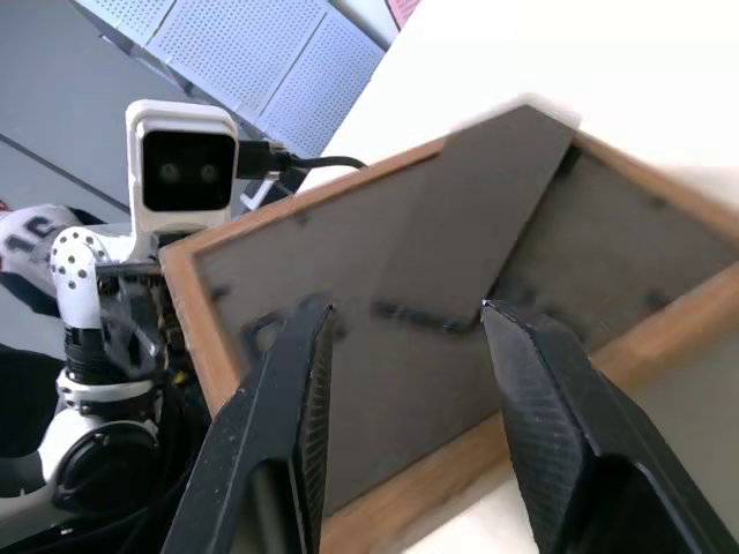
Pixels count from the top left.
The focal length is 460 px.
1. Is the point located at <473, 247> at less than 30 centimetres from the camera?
Yes.
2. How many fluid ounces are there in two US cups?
16 fluid ounces
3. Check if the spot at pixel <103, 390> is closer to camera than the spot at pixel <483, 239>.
No.
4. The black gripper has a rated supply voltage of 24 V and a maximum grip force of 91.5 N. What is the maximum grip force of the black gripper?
91.5 N
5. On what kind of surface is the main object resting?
A white tabletop
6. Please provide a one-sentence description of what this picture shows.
Two black gripper fingers are positioned over the grey back of a wooden-edged frame with a support flap, while part of another robotic arm is visible on the left.
